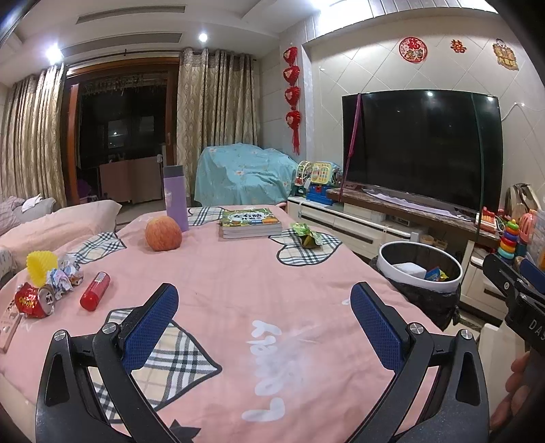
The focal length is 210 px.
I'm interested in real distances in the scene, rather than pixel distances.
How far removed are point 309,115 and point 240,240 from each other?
184.1 cm

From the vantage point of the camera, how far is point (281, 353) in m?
0.206

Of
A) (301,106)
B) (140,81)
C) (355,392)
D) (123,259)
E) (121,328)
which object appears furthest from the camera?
(140,81)

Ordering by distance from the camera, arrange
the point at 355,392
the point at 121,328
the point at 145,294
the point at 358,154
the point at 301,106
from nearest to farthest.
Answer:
the point at 121,328 → the point at 355,392 → the point at 145,294 → the point at 358,154 → the point at 301,106

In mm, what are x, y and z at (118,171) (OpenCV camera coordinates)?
(-2567, -928, 3039)

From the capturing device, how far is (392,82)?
3.668 ft

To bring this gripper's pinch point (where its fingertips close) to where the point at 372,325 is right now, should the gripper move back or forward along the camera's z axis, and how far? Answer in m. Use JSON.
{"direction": "back", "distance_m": 0.050}

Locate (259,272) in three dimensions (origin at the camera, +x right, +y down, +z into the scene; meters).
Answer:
(-0.005, 0.090, 0.388)

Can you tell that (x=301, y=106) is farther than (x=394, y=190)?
Yes

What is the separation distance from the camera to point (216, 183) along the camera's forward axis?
6.697 ft

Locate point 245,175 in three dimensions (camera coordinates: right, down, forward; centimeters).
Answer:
(-15.8, -45.1, 191.8)

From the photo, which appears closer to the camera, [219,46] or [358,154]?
[358,154]

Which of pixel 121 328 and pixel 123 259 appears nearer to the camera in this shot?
pixel 121 328

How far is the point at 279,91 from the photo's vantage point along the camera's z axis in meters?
2.227

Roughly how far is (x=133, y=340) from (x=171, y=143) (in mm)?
2704

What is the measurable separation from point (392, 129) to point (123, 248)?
1552mm

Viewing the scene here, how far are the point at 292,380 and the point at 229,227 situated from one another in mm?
417

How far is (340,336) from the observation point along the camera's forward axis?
0.738ft

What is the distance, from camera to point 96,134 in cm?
257.9

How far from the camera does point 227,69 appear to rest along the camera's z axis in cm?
221.5

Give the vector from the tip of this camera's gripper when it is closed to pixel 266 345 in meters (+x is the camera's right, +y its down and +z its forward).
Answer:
(0.005, 0.109, 0.089)

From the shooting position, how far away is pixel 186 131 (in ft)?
7.297

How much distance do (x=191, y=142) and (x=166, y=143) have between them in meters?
0.361

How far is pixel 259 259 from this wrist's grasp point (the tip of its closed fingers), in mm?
310

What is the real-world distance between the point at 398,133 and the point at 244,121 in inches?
80.84

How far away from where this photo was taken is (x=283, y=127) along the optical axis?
230.4cm

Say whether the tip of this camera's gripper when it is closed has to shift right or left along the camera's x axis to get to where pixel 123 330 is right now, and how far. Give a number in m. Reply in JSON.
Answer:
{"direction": "left", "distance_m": 0.055}
